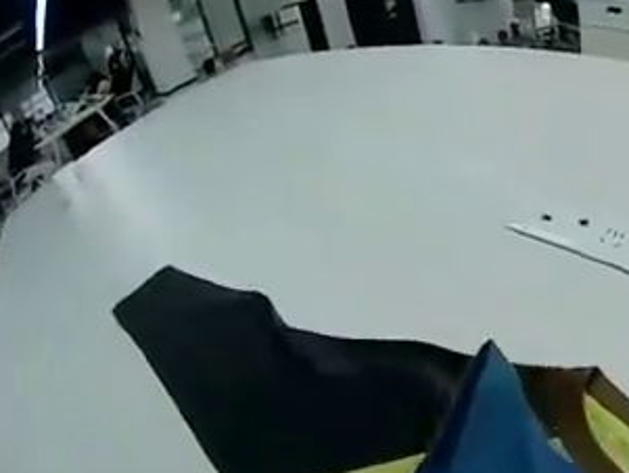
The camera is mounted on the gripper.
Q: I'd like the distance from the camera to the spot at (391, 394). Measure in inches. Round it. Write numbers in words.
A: Ten inches.
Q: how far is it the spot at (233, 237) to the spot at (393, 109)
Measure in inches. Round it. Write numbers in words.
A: Thirteen inches.
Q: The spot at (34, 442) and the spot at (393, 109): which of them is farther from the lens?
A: The spot at (393, 109).
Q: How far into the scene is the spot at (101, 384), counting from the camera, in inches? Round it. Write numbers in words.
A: Fourteen inches.
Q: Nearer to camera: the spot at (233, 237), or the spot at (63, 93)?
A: The spot at (233, 237).
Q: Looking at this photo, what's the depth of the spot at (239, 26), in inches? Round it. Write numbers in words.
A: Two hundred nineteen inches.
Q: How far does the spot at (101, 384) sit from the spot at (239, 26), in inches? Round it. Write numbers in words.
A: Two hundred thirty-nine inches.
